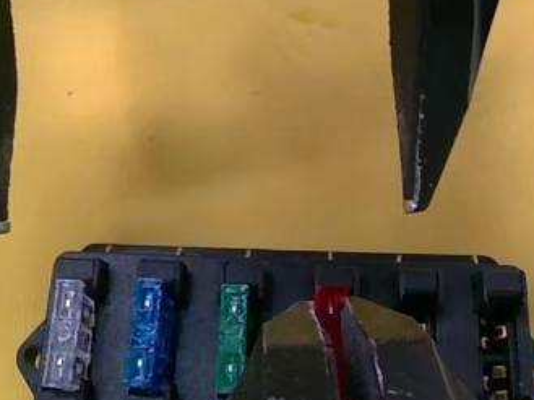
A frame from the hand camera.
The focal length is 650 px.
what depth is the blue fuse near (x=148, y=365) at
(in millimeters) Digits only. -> 110
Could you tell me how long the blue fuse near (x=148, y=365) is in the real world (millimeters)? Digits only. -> 20
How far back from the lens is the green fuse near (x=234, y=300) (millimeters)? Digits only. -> 114
